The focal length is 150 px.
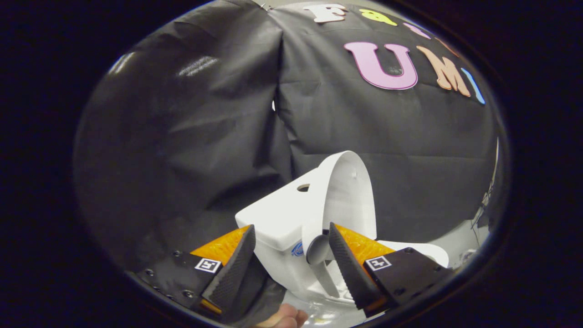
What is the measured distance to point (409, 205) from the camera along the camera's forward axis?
1.751 feet

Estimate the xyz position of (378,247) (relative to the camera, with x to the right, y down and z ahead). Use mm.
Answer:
(65, 69, 88)

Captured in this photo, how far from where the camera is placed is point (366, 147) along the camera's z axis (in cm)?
53.9

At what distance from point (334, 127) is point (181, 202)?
0.578 meters

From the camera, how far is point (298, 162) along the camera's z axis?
2.078ft

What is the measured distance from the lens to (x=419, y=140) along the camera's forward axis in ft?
1.429

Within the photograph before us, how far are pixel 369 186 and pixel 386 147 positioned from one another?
24.3 cm

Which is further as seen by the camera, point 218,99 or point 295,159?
point 295,159

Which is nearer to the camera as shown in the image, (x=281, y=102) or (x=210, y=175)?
(x=210, y=175)

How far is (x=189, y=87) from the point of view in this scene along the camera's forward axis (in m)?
0.216

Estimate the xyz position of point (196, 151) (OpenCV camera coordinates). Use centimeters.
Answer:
(-21.0, -4.4, 26.7)

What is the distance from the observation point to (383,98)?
0.436 m

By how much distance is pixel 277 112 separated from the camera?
573mm

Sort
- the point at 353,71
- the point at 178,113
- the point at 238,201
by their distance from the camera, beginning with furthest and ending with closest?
the point at 353,71, the point at 238,201, the point at 178,113

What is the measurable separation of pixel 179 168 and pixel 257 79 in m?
0.367

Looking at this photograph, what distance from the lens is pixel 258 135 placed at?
403 mm

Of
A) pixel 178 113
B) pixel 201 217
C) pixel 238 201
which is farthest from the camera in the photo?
pixel 238 201

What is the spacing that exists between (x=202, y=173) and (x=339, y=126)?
1.650 feet

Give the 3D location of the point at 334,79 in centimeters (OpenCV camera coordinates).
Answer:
(15.6, -41.2, 47.9)

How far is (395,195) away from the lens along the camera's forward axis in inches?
21.71

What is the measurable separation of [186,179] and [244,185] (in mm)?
149

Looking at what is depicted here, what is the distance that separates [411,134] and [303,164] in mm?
483

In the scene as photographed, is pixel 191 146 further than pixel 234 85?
No
